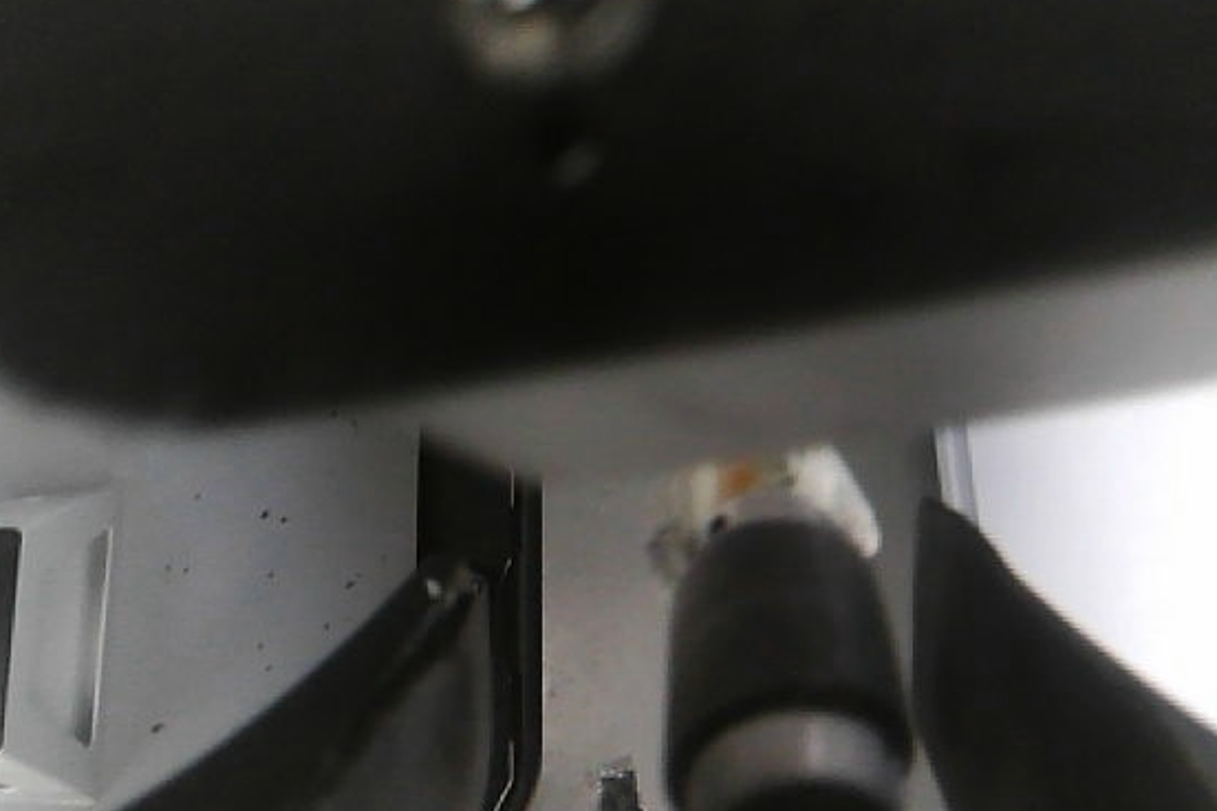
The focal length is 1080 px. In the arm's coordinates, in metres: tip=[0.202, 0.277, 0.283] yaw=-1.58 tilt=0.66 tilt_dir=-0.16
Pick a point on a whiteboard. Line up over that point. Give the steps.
Whiteboard: pixel (1178, 554)
Where the gripper would land: (713, 629)
Offset right in the image ≈ 0.197 m
Offset up in the image ≈ 0.032 m
Image right, in the arm's axes = (cos(yaw), sin(yaw)) = (cos(-1.58), sin(-1.58)) = (-0.009, -1.000)
Image up, in the arm's axes = (-sin(yaw), cos(yaw)) = (1.000, -0.009)
Move = offset right · image right + offset up · image up = 0.197 · (-0.009, -1.000) + 0.032 · (1.000, -0.009) = (0.030, -0.197) m
New position = tip + move = (0.202, 0.277) + (0.030, -0.197) = (0.232, 0.080) m
Distance to move = √(0.030² + (-0.197)²) = 0.199 m
Lined up before moving (within 0.02 m)? 0.199 ≥ 0.02, so no
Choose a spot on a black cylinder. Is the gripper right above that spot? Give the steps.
Black cylinder: pixel (783, 688)
Where the gripper would land: (713, 629)
Offset right in the image ≈ 0.003 m
Offset up in the image ≈ -0.005 m
Image right, in the arm's axes = (cos(yaw), sin(yaw)) = (cos(-1.58), sin(-1.58)) = (-0.009, -1.000)
Image up, in the arm's axes = (-sin(yaw), cos(yaw)) = (1.000, -0.009)
Move = offset right · image right + offset up · image up = 0.003 · (-0.009, -1.000) + (-0.005) · (1.000, -0.009) = (-0.005, -0.003) m
New position = tip + move = (0.202, 0.277) + (-0.005, -0.003) = (0.197, 0.274) m
Distance to move = √((-0.005)² + (-0.003)²) = 0.006 m
Lined up (within 0.02 m)? 0.006 < 0.02, so yes
